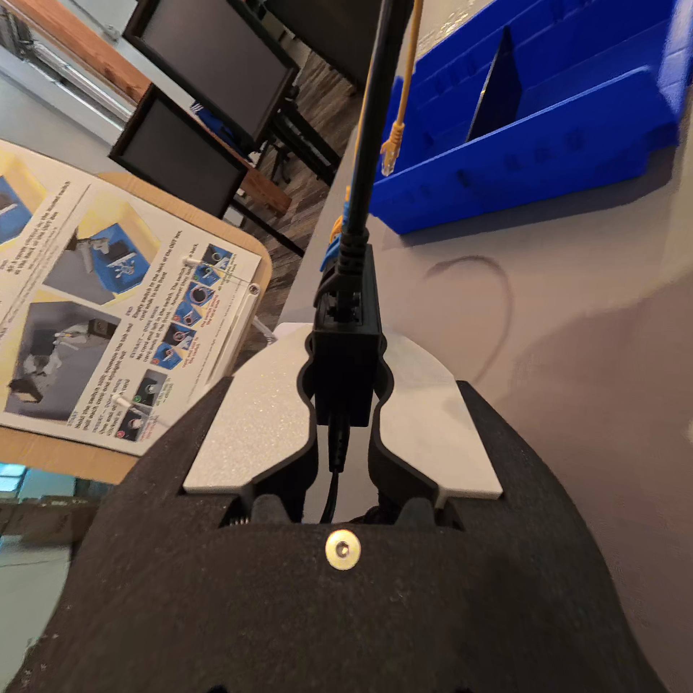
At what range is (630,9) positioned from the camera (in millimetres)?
286

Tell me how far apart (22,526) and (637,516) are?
572.1 centimetres

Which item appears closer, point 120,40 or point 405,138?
point 405,138

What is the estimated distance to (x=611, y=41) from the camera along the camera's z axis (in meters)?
0.308

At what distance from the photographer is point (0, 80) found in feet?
8.618

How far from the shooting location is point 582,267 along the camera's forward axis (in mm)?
252

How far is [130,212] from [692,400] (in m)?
0.542

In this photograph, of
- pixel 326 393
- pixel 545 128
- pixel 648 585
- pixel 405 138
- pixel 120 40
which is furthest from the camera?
pixel 120 40

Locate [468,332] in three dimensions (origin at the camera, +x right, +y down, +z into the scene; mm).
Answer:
(127, -14, 303)

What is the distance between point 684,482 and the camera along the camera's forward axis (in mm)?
171

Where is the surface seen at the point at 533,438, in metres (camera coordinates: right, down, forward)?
(0.148, 0.072, 0.229)

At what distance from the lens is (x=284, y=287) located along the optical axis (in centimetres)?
237.3

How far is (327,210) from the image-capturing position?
0.656m

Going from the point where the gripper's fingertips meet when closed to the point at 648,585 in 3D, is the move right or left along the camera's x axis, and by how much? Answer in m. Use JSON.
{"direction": "right", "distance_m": 0.173}

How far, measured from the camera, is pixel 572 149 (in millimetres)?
238

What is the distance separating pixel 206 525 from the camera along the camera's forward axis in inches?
2.20

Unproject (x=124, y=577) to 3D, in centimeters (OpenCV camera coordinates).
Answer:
(-3.7, 3.9, 4.9)

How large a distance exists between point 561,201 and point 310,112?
469.6 centimetres

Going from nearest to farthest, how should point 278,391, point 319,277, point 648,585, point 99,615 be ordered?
point 99,615, point 278,391, point 648,585, point 319,277

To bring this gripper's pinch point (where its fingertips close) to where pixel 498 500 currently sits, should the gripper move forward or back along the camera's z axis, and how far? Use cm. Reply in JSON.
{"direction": "back", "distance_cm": 8.3}

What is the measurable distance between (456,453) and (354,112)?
348.6 cm

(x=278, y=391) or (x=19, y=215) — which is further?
(x=19, y=215)

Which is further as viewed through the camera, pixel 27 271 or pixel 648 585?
pixel 27 271

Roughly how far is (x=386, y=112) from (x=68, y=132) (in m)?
4.541

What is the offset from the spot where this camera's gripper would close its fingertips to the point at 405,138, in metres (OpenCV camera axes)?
(0.090, -0.306, 0.294)

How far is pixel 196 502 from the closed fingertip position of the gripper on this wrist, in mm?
98

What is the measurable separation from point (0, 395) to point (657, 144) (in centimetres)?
61.9
